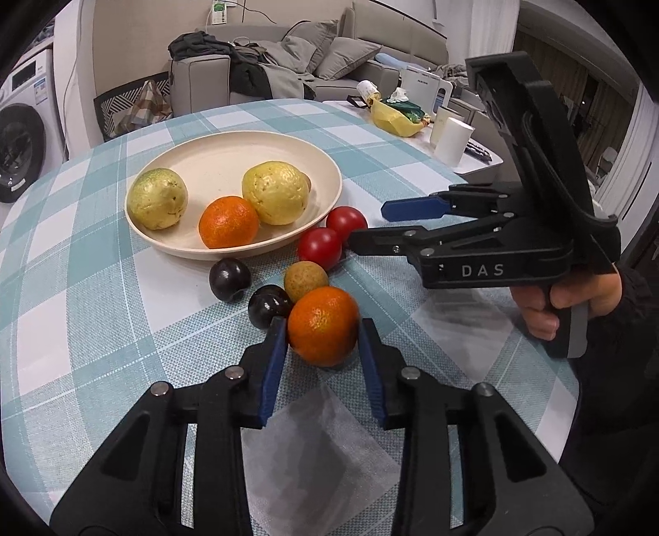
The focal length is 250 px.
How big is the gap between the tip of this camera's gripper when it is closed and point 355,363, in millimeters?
47

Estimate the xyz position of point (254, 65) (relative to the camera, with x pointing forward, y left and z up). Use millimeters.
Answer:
(1006, 354, 1006)

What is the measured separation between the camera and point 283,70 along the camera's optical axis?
1.140m

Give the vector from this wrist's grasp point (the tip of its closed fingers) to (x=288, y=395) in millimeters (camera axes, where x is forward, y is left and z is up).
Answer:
(5, 20, -47)

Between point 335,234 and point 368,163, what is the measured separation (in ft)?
0.670

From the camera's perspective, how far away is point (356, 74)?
63.74 inches

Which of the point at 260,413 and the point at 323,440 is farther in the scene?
the point at 323,440

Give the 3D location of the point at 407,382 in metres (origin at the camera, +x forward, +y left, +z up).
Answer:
(0.070, -0.027, -0.039)

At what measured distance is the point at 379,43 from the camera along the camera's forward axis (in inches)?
71.09

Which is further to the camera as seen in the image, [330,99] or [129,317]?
[330,99]

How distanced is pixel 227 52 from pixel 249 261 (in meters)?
1.312

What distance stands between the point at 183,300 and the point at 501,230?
216 millimetres

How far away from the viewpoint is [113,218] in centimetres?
21.1

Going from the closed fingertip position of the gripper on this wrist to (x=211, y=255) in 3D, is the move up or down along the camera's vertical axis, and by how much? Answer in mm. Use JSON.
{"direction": "up", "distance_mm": 37}

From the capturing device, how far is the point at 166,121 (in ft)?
1.358

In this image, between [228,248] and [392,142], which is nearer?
[228,248]

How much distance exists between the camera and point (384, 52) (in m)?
1.922

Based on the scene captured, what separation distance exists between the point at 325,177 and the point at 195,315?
7.45 inches

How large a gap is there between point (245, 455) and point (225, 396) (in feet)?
0.271

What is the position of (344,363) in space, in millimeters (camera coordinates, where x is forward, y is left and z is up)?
(154, -15, -68)

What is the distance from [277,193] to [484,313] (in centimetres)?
20.8

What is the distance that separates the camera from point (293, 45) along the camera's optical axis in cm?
121.0

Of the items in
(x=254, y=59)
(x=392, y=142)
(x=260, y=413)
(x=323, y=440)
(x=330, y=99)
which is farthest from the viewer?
(x=330, y=99)

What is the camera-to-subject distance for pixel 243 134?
0.305 metres

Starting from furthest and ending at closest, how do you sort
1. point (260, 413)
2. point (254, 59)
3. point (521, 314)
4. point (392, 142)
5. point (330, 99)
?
point (330, 99), point (254, 59), point (392, 142), point (521, 314), point (260, 413)

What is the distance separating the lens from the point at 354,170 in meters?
0.327

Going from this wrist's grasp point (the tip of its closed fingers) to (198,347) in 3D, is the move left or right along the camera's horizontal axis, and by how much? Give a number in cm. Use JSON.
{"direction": "left", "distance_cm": 8.2}
